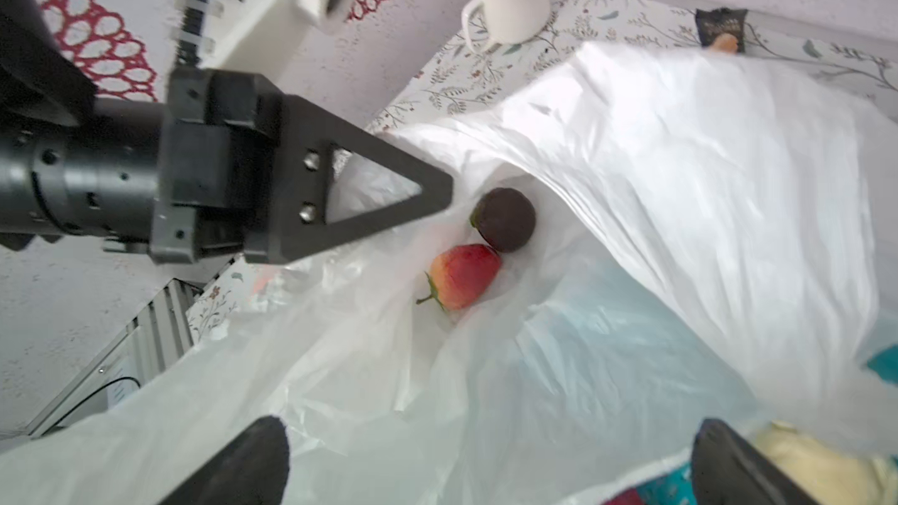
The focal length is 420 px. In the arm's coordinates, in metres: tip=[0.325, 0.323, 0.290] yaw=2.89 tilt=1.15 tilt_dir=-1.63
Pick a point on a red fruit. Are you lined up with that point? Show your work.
Red fruit: pixel (465, 274)
Where the gripper would land if lowered straight down: (624, 500)
Gap right in the picture ≈ -0.109 m
Gap up in the picture ≈ 0.161 m
Picture right, in the arm's axes = (cos(yaw), sin(yaw)) = (cos(2.89), sin(2.89)) = (-0.969, 0.249)
Picture up, in the arm's axes = (-sin(yaw), cos(yaw)) = (-0.249, -0.969)
Move = gap right × picture right + gap up × picture up = -0.109 × (-0.969, 0.249) + 0.161 × (-0.249, -0.969) = (0.066, -0.183) m
Target = tip + move = (0.325, 0.323) + (0.066, -0.183) = (0.391, 0.140) m
Length of the move = √(0.066² + (-0.183)²) = 0.195 m
Lined up (within 0.02 m)? 0.195 ≥ 0.02, so no
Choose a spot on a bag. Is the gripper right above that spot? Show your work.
Bag: pixel (708, 201)
Where the gripper would land if lowered straight down: (624, 500)
Gap right in the picture ≈ 0.068 m
Gap up in the picture ≈ 0.074 m
Picture right, in the arm's axes = (cos(yaw), sin(yaw)) = (cos(2.89), sin(2.89)) = (-0.969, 0.249)
Picture up, in the arm's axes = (-sin(yaw), cos(yaw)) = (-0.249, -0.969)
Move = gap right × picture right + gap up × picture up = 0.068 × (-0.969, 0.249) + 0.074 × (-0.249, -0.969) = (-0.084, -0.055) m
Target = tip + move = (0.325, 0.323) + (-0.084, -0.055) = (0.241, 0.268) m
Length of the move = √((-0.084)² + (-0.055)²) = 0.100 m
Lined up (within 0.02 m)? 0.100 ≥ 0.02, so no
